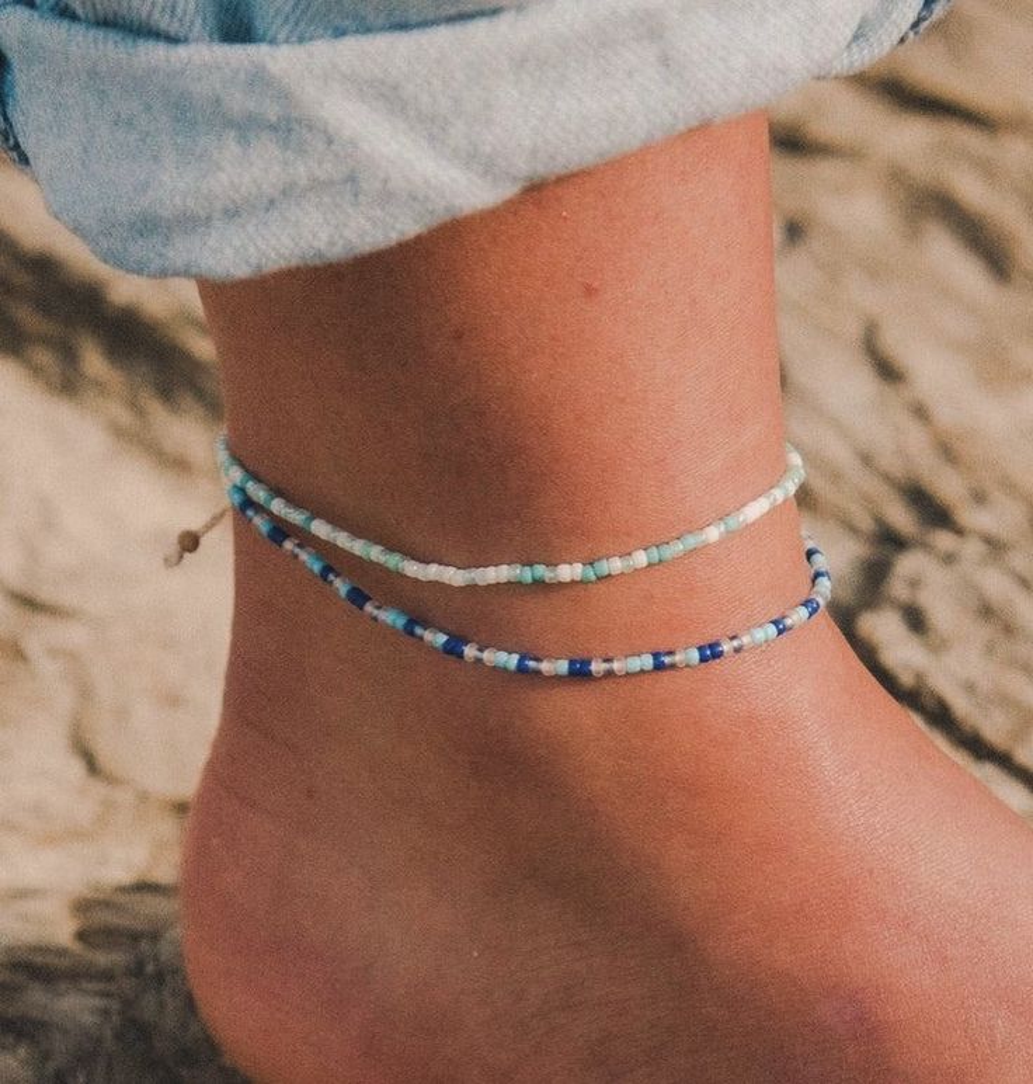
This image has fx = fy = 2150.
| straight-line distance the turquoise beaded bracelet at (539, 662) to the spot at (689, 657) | 0.8 inches |
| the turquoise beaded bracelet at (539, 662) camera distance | 11.1 inches |
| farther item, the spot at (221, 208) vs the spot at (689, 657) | The spot at (689, 657) |
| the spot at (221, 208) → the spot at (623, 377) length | 2.2 inches |
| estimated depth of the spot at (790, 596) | 11.5 inches |
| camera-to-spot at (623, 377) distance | 10.3 inches |
